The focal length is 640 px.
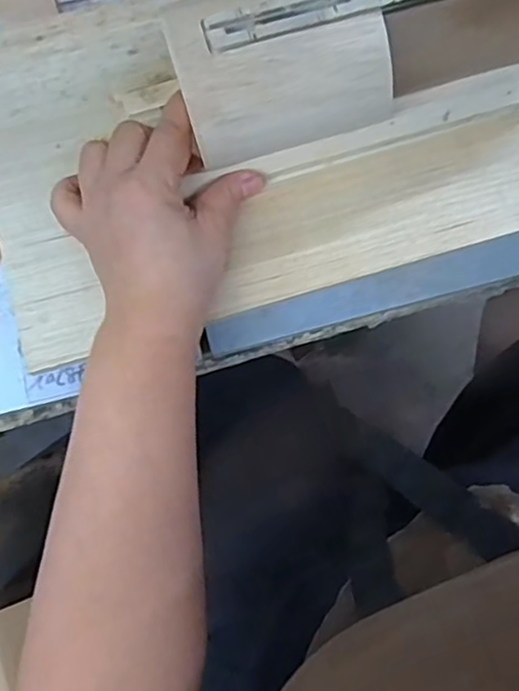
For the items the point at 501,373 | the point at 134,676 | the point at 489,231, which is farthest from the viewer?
the point at 501,373

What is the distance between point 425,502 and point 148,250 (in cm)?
21.4

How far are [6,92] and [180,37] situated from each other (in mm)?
151

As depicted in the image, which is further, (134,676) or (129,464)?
(129,464)

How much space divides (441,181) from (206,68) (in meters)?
0.149

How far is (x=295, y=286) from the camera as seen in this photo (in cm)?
35.6

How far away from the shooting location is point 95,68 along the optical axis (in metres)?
0.397

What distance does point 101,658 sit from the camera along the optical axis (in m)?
0.255

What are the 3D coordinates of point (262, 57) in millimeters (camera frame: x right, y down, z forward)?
(2, -131, 293)

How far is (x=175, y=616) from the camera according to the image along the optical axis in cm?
27.2

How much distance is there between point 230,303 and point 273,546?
184 mm

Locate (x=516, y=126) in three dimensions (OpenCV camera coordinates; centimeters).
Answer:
(15.3, -13.0, 37.0)

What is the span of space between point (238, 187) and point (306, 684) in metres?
0.240

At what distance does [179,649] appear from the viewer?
27.0 centimetres

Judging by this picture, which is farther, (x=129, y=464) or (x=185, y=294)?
(x=185, y=294)

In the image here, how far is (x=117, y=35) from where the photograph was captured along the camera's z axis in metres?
0.400

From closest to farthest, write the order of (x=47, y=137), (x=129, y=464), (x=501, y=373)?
(x=129, y=464), (x=47, y=137), (x=501, y=373)

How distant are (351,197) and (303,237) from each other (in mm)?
37

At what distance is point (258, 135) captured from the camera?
1.026ft

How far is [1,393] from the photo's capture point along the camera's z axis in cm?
39.0

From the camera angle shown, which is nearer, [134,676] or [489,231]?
[134,676]

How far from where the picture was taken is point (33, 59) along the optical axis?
400 millimetres

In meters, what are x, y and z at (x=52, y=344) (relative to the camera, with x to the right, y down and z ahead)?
(-0.112, -0.001, 0.363)
